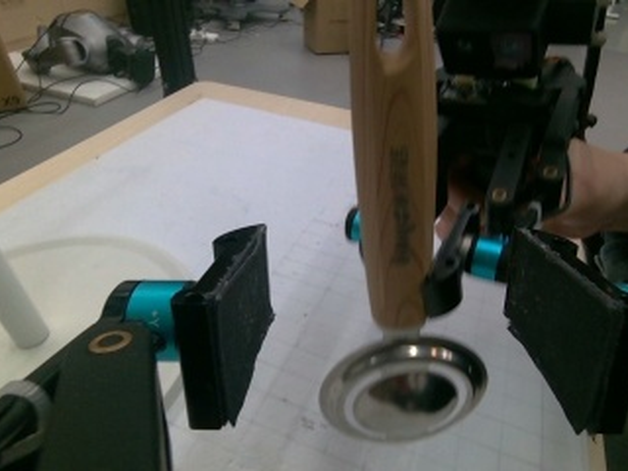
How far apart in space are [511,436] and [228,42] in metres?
3.04

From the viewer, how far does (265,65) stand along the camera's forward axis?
253.2cm

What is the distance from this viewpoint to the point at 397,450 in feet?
0.80

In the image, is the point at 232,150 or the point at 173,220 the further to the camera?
the point at 232,150

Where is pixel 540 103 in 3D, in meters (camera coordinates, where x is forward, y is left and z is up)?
(0.173, -0.096, 0.056)

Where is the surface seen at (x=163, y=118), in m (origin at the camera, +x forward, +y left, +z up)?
(0.573, 0.195, 0.153)

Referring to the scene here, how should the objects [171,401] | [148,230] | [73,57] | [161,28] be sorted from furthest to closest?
[73,57]
[161,28]
[148,230]
[171,401]

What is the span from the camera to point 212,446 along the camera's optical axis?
24.7 centimetres

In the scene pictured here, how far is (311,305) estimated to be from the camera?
0.33 metres

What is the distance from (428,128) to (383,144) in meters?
0.01

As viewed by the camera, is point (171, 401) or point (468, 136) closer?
point (468, 136)

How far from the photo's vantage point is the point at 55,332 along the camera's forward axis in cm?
29.5

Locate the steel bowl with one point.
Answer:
(405, 385)

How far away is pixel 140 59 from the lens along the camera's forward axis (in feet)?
7.08

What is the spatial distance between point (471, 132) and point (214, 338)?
161 millimetres

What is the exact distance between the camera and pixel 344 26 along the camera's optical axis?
2675 millimetres

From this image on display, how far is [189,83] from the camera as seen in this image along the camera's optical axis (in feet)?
4.58

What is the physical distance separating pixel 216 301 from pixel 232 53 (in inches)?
113.36
